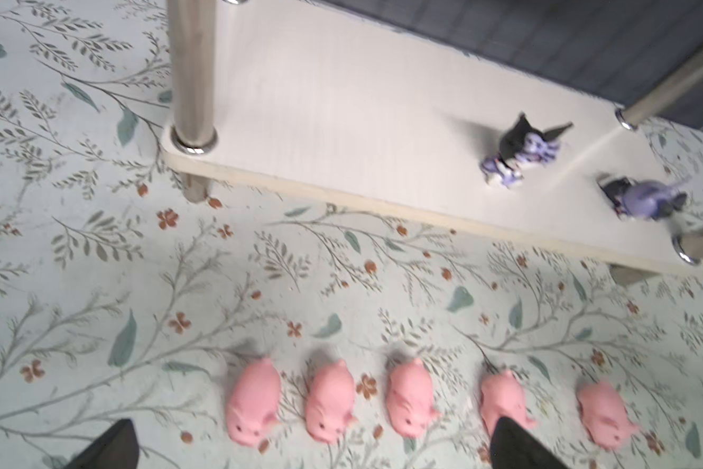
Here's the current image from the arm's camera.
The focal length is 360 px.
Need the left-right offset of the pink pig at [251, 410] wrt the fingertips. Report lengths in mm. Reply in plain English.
With respect to the gripper tips, the lateral displacement of the pink pig at [251, 410] is 37 mm to the left.

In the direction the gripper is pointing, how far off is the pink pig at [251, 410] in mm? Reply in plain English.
Counting only the direction the gripper points, the pink pig at [251, 410] is ahead of the jaw tips by 90 mm.

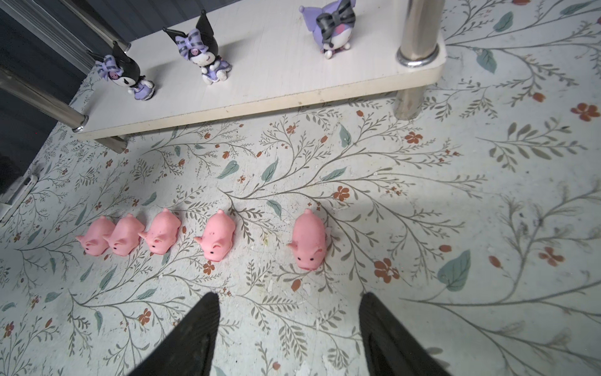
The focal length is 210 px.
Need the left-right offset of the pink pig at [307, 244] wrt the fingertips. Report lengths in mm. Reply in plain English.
With respect to the gripper tips, the lateral displacement of the pink pig at [307, 244] is 17 mm to the right.

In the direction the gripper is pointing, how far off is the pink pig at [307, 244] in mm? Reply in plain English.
Counting only the direction the gripper points, the pink pig at [307, 244] is ahead of the jaw tips by 78 mm.

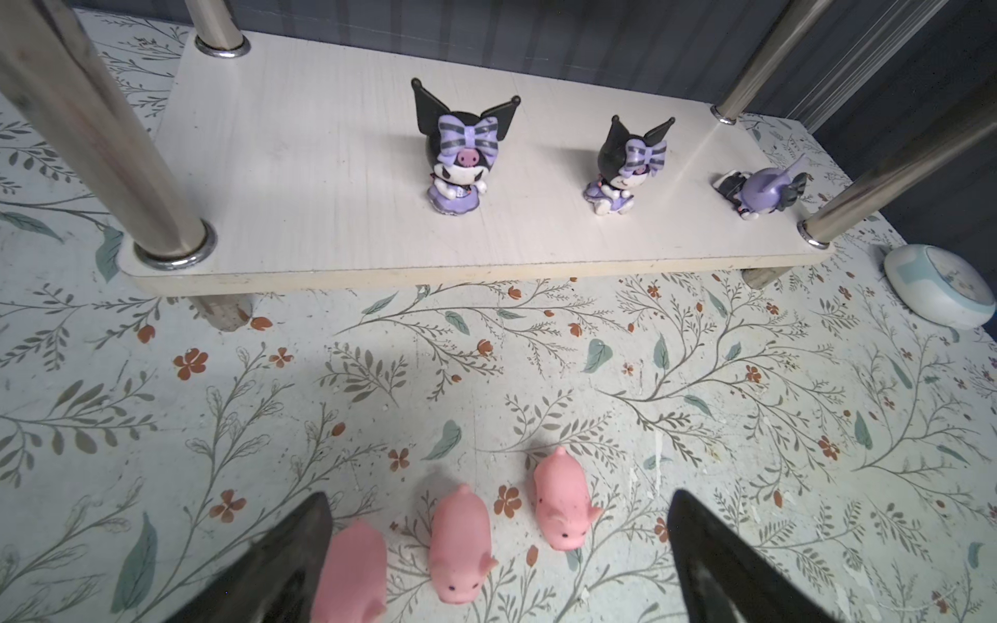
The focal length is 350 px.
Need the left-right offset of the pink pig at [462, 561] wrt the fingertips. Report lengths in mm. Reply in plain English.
With respect to the gripper tips, the lateral displacement of the pink pig at [462, 561] is 16 mm to the left.

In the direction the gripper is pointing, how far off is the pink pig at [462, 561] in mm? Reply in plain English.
Counting only the direction the gripper points, the pink pig at [462, 561] is ahead of the jaw tips by 39 mm.

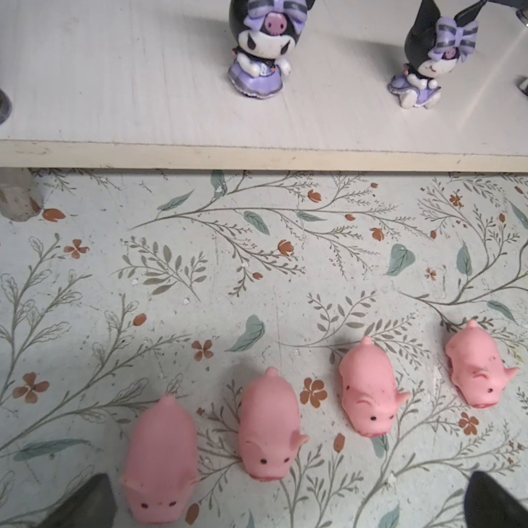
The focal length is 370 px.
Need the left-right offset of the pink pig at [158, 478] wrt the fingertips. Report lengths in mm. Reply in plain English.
With respect to the gripper tips, the lateral displacement of the pink pig at [158, 478] is 54 mm to the left.

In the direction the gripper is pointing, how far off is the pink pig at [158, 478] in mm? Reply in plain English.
Counting only the direction the gripper points, the pink pig at [158, 478] is ahead of the jaw tips by 44 mm.

